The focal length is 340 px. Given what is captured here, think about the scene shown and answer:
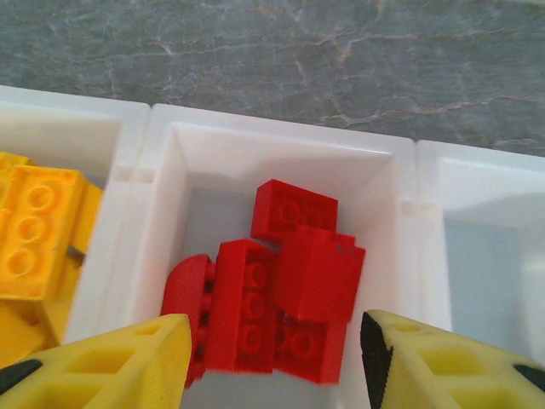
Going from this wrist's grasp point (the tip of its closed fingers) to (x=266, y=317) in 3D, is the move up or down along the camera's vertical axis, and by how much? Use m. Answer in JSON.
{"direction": "down", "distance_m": 0.022}

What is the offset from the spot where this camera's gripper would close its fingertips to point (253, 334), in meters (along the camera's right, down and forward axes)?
(-0.008, 0.028, 0.069)

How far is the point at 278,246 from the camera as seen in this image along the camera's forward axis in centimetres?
18.9

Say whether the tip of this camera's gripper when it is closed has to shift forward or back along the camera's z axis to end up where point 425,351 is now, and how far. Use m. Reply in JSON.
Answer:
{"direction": "back", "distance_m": 0.024}

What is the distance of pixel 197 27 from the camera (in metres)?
0.262

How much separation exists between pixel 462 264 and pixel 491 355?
17.4 cm

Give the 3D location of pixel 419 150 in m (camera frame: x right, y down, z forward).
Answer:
(0.069, -0.025, 0.151)

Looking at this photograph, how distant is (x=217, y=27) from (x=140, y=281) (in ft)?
0.717

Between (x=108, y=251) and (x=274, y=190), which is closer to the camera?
(x=108, y=251)

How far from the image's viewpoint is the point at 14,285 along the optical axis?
151 millimetres

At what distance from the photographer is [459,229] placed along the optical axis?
223mm

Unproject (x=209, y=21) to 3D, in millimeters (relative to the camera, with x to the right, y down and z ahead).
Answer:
(-47, -146, 265)

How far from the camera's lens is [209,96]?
0.243m

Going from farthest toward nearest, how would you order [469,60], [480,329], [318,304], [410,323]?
[469,60], [480,329], [318,304], [410,323]

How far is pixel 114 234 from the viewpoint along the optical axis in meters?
0.129

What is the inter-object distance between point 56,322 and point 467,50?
0.351 metres

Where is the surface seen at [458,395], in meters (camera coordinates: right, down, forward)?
(0.032, 0.032, 0.056)

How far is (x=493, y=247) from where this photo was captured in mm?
221

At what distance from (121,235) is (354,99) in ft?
0.650

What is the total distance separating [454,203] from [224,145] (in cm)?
13.7

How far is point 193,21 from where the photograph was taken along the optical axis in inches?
10.39

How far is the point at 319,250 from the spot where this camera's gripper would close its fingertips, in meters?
0.071

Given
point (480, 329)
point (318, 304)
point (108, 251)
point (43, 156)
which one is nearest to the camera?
point (108, 251)

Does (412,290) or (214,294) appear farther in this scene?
(214,294)

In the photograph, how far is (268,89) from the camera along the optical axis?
25.0 centimetres

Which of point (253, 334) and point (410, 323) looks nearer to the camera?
point (410, 323)

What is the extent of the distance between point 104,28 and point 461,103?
0.931 feet
